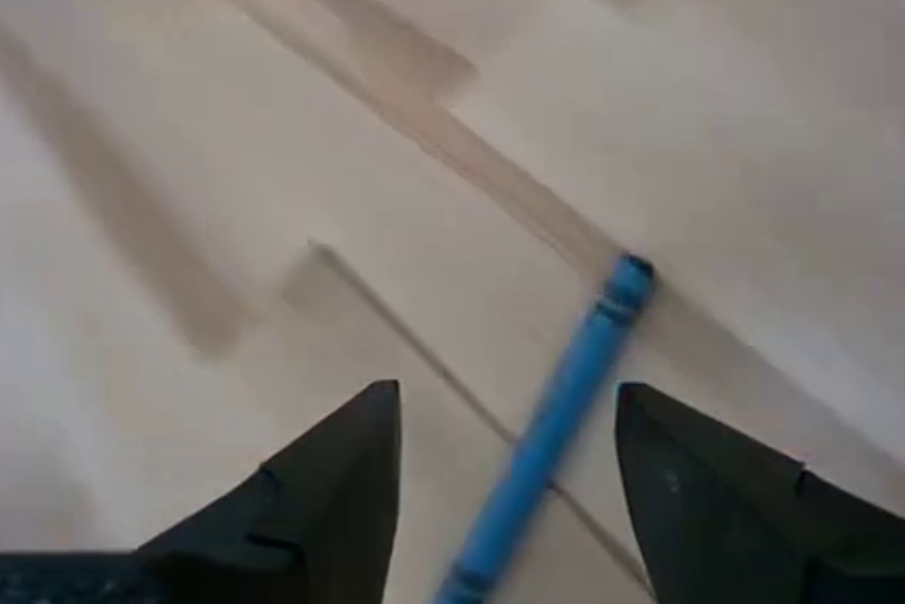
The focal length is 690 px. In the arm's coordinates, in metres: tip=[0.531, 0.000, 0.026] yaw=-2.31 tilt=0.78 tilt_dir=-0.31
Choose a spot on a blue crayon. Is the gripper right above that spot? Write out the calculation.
Blue crayon: pixel (596, 348)
Where the gripper would land: (559, 435)
Error right in the image ≈ 0.008 m
Error up in the image ≈ 0.017 m
Image right, in the arm's axes = (cos(yaw), sin(yaw)) = (cos(-2.31), sin(-2.31)) = (-0.674, -0.739)
Image up, in the arm's axes = (-sin(yaw), cos(yaw)) = (0.739, -0.674)
Move = error right · image right + error up · image up = 0.008 · (-0.674, -0.739) + 0.017 · (0.739, -0.674) = (0.007, -0.017) m
Goal = tip + move = (0.531, 0.000) + (0.007, -0.017) = (0.538, -0.017) m
Distance to move = √(0.007² + (-0.017)²) = 0.018 m
Lined up (within 0.02 m)? 0.018 < 0.02, so yes
